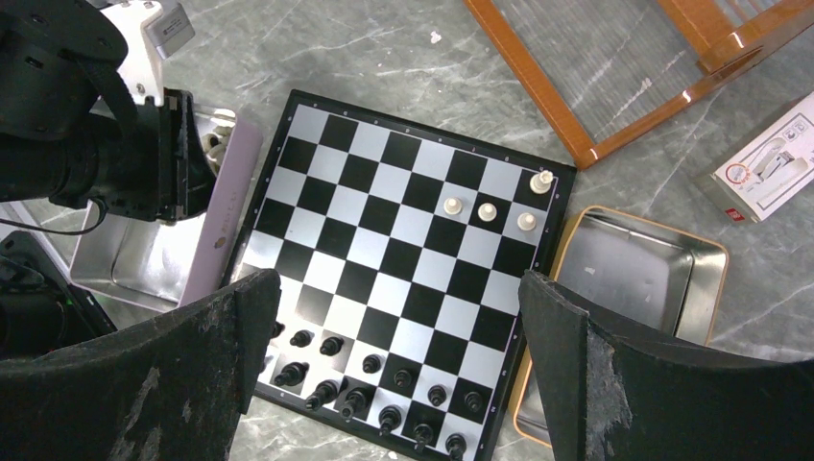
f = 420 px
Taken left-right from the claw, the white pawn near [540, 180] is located 11.0 centimetres right.
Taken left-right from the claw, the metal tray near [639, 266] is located 20.4 centimetres right.
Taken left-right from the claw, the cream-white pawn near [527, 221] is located 10.2 centimetres right.
